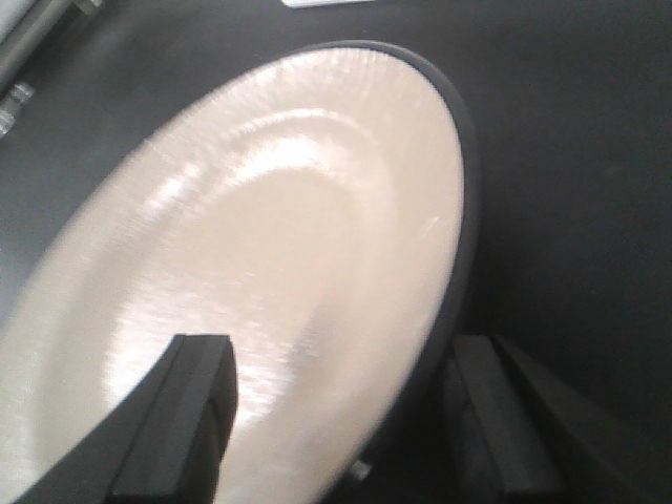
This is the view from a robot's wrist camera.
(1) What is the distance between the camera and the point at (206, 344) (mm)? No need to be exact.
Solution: 103
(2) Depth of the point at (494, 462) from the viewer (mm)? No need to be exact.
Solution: 77
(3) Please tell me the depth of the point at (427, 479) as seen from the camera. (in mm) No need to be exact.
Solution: 168
